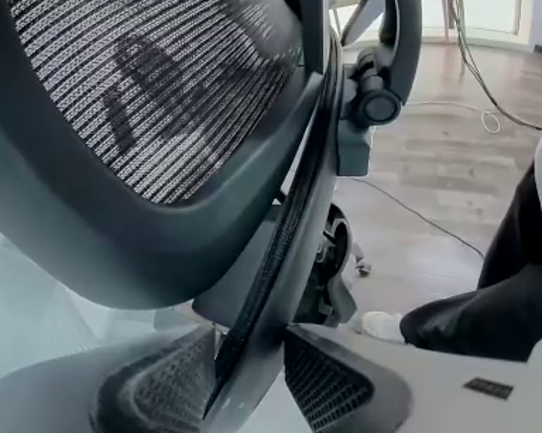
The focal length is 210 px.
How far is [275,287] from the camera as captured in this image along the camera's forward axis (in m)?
0.098

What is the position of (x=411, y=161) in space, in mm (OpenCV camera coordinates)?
(870, -339, 1191)

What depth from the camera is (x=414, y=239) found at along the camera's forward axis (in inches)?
38.95

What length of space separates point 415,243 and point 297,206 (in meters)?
1.133

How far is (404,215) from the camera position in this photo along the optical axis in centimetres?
106.7

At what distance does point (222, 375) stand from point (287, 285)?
54 millimetres

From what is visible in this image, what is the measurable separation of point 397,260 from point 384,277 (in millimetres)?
107

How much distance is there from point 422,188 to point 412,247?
14.37 inches

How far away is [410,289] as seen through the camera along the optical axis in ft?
2.923

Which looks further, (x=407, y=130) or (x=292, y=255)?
(x=407, y=130)

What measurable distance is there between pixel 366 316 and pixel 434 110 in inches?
58.91

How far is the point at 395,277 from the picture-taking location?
37.25 inches

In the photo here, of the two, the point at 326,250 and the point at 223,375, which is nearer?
the point at 223,375

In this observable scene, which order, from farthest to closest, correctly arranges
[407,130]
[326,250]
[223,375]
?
[407,130] → [326,250] → [223,375]

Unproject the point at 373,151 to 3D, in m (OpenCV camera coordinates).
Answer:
(0.687, -0.432, 1.340)

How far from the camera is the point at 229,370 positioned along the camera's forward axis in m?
0.084

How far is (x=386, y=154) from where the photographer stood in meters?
1.289

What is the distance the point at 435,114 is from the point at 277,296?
6.015 ft

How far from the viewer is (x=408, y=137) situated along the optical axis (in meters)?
1.277

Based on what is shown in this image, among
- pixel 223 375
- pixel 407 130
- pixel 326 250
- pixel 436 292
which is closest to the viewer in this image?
pixel 223 375

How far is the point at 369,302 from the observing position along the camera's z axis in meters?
0.942

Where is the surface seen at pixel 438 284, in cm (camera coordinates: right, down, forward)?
(78.6, 31.0, 84.7)
